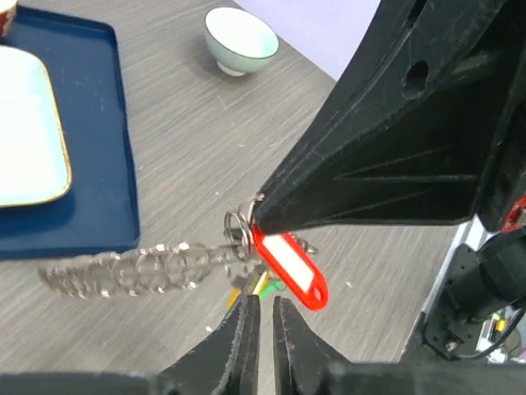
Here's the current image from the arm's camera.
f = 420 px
Operator: Determine the axial distance between the fingertips and the red key at pixel [292, 271].
Robot: About 22 mm.
Operator: what's the side-to-side gap from the fingers to the red key at pixel [292, 271]
Robot: Right 11 mm.
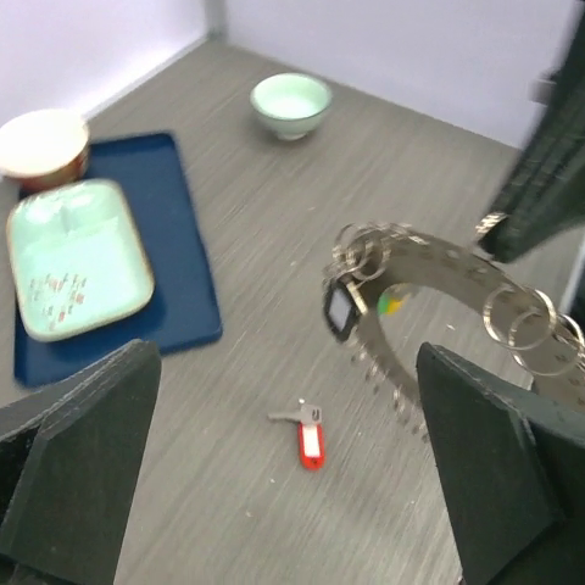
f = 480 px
Operator: Determine the axial distance between the fingertips and the red key at pixel [310, 435].
Robot: About 100 mm.
Operator: what's the side-to-side gap from the fingers to the red key at pixel [310, 435]
Robot: Right 15 mm.
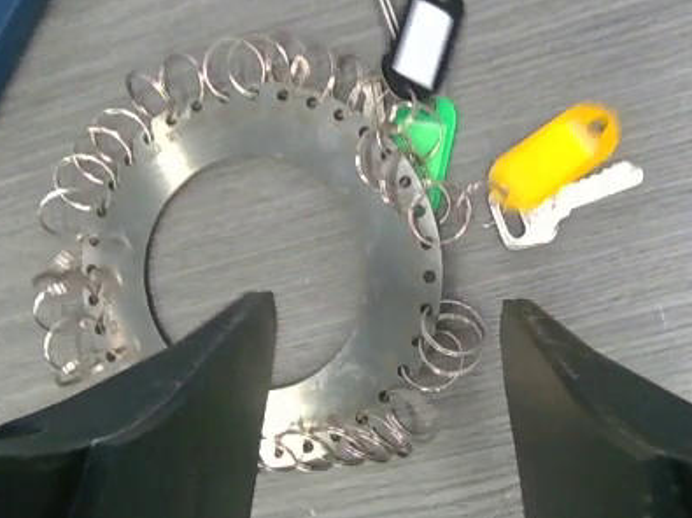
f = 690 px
Operator: Determine the axial distance between the fingertips and the black-framed tag at pixel [423, 35].
Robot: About 121 mm.
Operator: what's the side-to-side gap from the fingers to the black-framed tag at pixel [423, 35]
Robot: Right 10 mm.
